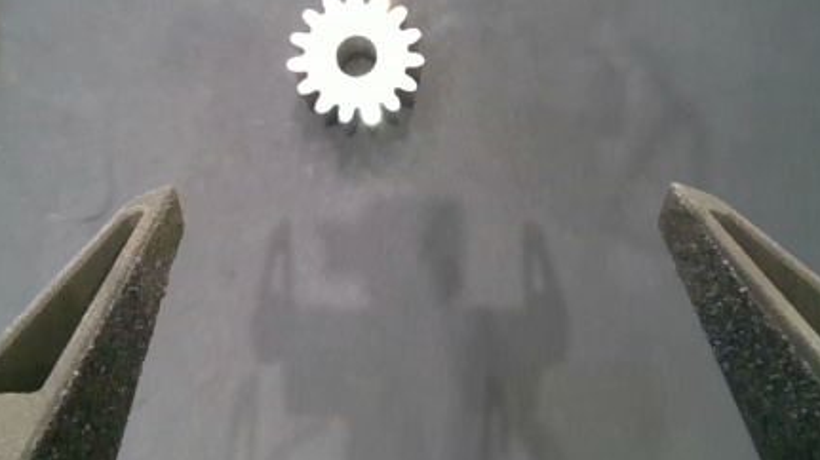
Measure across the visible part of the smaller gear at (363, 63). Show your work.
True span ≈ 4.6 cm
Edges: (317, 11), (401, 105)
Span in the image = sqrt((401 - 317)^2 + (105 - 11)^2) = 126 px
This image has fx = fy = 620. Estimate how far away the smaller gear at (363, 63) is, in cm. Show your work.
Distance = focal length * true span / span in the image = 620 * 4.6 / 126 = 22.6 cm
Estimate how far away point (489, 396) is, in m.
0.264
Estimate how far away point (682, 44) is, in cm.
25.3
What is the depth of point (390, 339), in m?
0.265
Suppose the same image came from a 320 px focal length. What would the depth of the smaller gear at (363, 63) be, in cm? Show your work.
Distance = focal length * true span / span in the image = 320 * 4.6 / 126 = 11.7 cm
